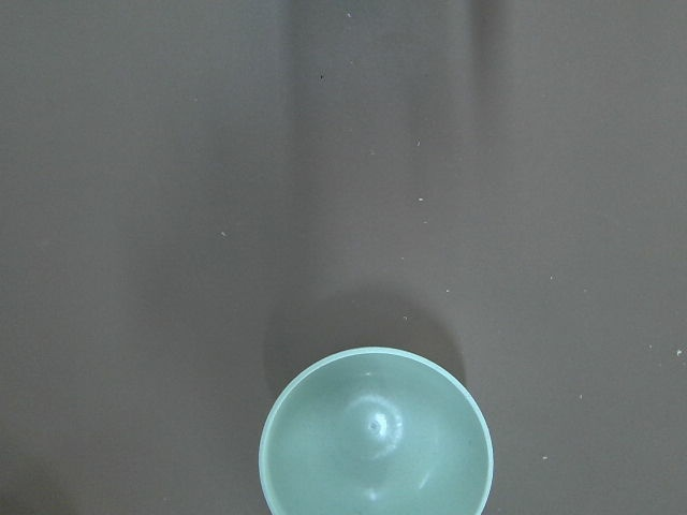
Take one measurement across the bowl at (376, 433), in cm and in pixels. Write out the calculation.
Physical span ~ 13.0 cm
Edge pixels: (263, 431), (487, 431)
Apparent span = 487 - 263 = 224 px
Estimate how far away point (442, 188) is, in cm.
33.3
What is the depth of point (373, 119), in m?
0.331
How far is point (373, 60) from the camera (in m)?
0.329
